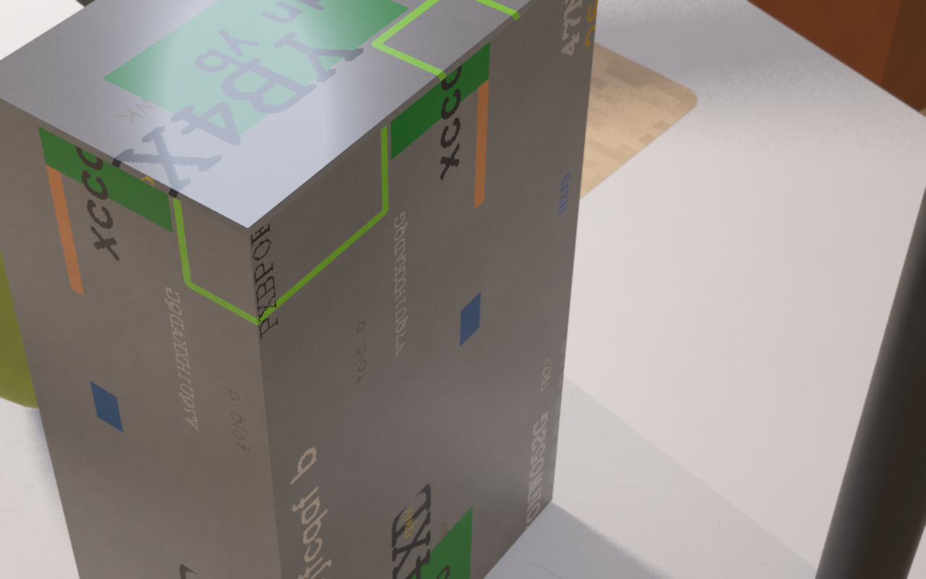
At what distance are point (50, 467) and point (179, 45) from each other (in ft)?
0.575

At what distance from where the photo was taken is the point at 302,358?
269 millimetres

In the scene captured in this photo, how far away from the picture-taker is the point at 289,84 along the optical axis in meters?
0.266

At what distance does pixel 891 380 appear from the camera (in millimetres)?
330

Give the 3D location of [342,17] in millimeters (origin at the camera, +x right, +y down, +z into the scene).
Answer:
(-21, -47, 280)

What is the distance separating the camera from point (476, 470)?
357mm

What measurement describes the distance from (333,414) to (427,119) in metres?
0.056

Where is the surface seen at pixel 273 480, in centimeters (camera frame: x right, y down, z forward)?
(-3.3, 3.3, 27.9)

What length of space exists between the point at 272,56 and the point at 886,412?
0.491 feet

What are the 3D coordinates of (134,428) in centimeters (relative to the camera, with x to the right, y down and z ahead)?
(-6.0, 2.6, 29.9)

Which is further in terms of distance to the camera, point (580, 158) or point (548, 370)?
point (548, 370)

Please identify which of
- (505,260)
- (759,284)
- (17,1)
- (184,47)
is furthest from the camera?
(759,284)

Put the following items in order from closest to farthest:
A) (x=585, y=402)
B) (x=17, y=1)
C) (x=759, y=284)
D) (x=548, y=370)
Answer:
(x=548, y=370) → (x=585, y=402) → (x=17, y=1) → (x=759, y=284)

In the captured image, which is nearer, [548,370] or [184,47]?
[184,47]

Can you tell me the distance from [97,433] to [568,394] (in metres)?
0.160

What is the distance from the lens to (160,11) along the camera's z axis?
28.0cm

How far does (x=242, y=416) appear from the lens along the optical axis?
0.272 metres

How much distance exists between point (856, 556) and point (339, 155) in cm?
17.6

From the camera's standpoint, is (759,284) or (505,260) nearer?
(505,260)

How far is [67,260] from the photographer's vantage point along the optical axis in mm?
278

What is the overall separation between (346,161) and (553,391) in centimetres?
13.6

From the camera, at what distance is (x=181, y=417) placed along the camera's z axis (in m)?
0.286

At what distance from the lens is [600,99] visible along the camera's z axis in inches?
39.15
